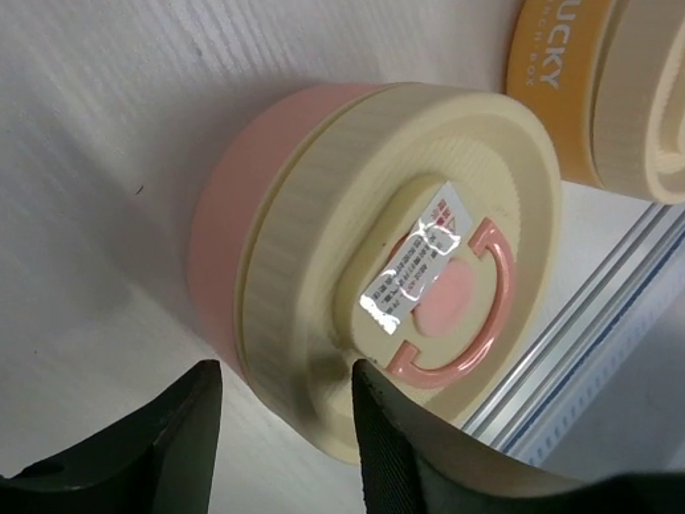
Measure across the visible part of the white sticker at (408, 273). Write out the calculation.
Real size ≈ 4.1 cm
Endpoints: (375, 319), (462, 202)
Size in pixels = √((462 − 375)² + (319 − 202)²) = 146 px
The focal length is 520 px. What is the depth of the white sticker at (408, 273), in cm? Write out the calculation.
Depth = focal length × real size / size in pixels = 520 × 4.1 / 146 = 14.6 cm
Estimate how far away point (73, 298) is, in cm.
15.6
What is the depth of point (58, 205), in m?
0.144
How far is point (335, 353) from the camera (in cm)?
13.9
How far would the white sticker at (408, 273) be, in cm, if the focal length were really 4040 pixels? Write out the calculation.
Depth = focal length × real size / size in pixels = 4040 × 4.1 / 146 = 113.5 cm
